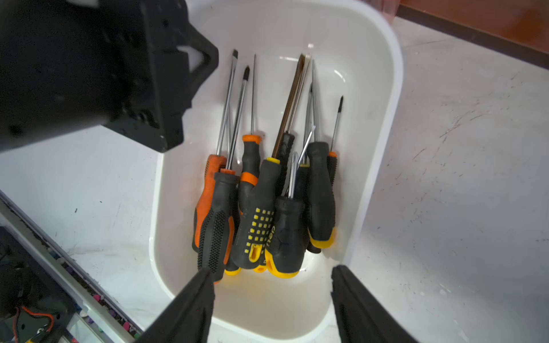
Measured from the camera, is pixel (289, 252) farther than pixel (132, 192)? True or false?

false

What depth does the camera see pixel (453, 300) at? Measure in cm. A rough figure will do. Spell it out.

eighteen centimetres

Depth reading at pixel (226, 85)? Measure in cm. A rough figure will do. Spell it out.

twenty centimetres

